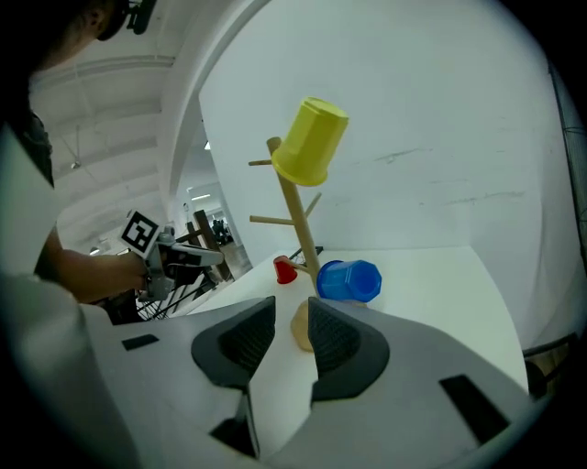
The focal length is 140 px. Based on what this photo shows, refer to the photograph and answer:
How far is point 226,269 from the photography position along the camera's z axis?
2082 millimetres

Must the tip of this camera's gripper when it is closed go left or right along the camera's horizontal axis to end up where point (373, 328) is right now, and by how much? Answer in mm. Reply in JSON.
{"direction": "right", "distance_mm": 48}

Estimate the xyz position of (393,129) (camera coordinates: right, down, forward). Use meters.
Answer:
(0.274, -0.281, 0.277)

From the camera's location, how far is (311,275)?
0.23 metres

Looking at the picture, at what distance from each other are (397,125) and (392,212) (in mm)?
252

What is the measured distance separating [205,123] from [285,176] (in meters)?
1.20

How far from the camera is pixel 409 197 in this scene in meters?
0.32

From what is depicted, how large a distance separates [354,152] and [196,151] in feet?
14.17

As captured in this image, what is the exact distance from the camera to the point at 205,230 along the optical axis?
6.075 feet

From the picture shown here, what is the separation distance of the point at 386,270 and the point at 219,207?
507.2cm

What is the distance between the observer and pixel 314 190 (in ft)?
1.68

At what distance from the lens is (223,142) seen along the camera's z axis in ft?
2.43

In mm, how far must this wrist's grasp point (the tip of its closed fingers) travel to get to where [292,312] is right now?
249

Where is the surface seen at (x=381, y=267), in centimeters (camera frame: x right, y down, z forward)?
(25.0, 10.2, 34.8)

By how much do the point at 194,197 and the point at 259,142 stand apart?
4.51 metres

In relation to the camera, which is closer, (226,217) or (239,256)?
(239,256)

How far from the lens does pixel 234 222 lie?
1002 mm

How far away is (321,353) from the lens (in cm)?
8.1

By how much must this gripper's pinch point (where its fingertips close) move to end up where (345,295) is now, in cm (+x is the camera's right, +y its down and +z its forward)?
(6.9, 2.1, 4.2)

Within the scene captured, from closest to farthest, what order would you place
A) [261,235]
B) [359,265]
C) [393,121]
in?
[359,265] → [393,121] → [261,235]

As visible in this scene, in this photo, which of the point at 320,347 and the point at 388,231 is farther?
the point at 388,231

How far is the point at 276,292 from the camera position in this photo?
1.333 ft

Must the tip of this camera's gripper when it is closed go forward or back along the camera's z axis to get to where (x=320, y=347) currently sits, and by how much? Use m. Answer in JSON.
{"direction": "back", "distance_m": 0.023}

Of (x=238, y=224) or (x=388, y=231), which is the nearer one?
(x=388, y=231)

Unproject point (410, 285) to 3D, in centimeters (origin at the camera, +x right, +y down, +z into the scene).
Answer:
(26.8, 12.1, 24.8)

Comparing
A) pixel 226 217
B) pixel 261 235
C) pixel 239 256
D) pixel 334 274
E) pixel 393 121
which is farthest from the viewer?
pixel 226 217

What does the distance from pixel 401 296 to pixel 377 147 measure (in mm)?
390
